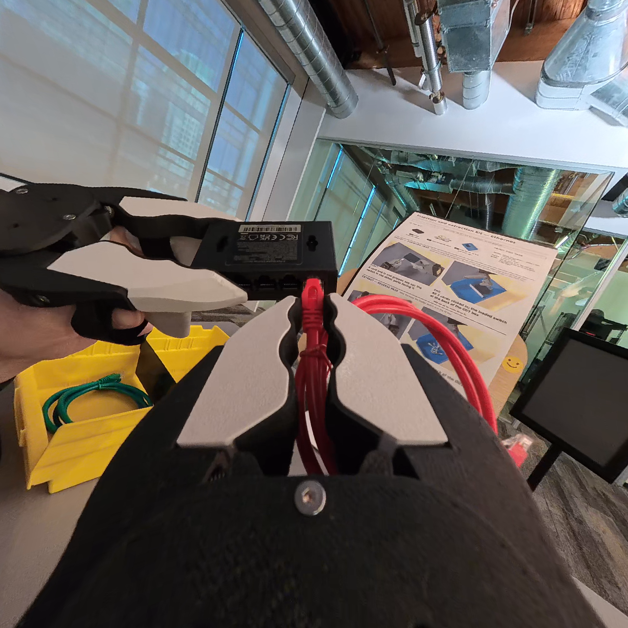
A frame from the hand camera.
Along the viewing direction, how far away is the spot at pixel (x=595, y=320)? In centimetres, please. That's 393.8 centimetres.
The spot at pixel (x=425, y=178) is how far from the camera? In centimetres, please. About 408.4 centimetres.
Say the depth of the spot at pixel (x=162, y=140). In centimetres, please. 246.5 centimetres.
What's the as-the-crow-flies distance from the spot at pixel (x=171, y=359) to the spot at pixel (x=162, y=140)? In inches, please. About 111.1 inches.
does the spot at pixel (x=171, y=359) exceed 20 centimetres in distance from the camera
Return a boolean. True
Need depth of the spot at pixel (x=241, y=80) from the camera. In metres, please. 2.757 metres, roughly.
